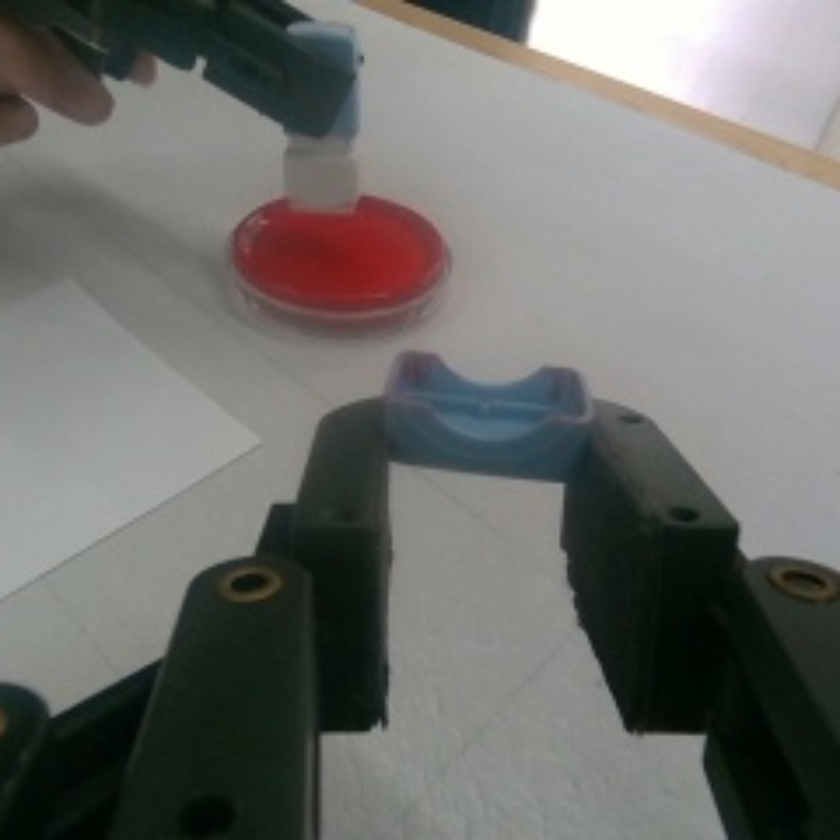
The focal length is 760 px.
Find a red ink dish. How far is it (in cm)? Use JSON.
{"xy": [344, 271], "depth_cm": 26.1}
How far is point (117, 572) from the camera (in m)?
0.180
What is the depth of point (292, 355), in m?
0.245
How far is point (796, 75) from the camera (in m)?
1.479
